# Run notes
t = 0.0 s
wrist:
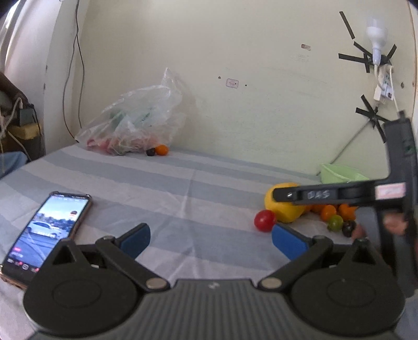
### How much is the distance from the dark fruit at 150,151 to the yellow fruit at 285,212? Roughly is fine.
Roughly 35 cm.

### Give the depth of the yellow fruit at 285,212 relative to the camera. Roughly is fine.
Roughly 26 cm.

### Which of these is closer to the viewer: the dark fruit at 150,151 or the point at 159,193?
The point at 159,193.

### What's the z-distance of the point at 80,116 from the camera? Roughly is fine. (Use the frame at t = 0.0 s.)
Roughly 56 cm.

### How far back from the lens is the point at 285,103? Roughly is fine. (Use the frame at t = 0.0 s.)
Roughly 51 cm.

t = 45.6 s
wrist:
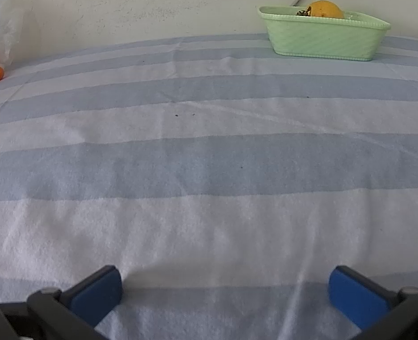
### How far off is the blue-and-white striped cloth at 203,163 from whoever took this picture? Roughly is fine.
Roughly 22 cm.

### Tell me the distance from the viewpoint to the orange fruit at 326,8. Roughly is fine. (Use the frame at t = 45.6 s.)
Roughly 43 cm.

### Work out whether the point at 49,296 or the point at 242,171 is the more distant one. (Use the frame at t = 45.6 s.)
The point at 242,171.

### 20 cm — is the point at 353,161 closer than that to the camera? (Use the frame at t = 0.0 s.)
No.

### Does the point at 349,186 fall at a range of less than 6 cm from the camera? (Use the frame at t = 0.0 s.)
No.

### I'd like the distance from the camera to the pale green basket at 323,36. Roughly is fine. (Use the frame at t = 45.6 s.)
Roughly 37 cm.

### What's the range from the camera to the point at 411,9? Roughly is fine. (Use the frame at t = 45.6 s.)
Roughly 51 cm.

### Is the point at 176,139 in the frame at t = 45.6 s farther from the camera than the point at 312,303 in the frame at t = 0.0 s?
Yes.

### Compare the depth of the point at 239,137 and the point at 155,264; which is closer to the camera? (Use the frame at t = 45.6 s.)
The point at 155,264.

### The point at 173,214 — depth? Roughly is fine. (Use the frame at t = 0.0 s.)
Roughly 26 cm.

